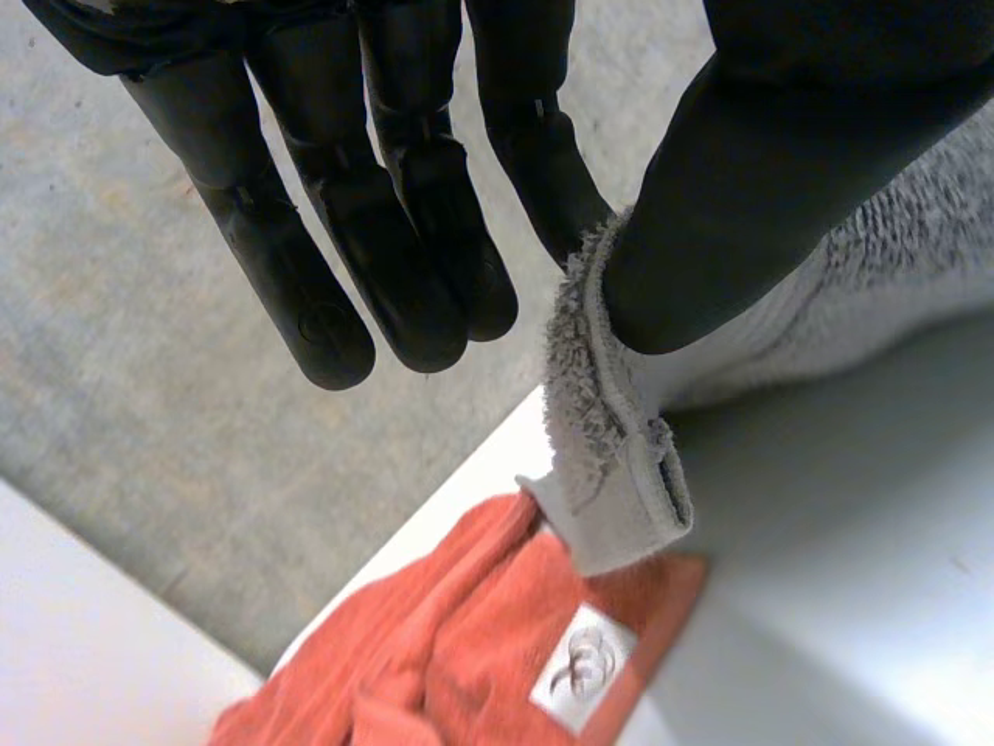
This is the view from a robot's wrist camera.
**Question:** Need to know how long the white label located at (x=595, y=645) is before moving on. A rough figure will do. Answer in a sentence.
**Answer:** In real life, the white label located at (x=595, y=645) is about 5 cm long.

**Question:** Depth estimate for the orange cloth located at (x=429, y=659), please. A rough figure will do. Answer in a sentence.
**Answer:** The orange cloth located at (x=429, y=659) lies at roughly 36 cm from the camera.

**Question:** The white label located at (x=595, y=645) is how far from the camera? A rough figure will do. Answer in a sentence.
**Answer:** The white label located at (x=595, y=645) is at a depth of 29 cm.

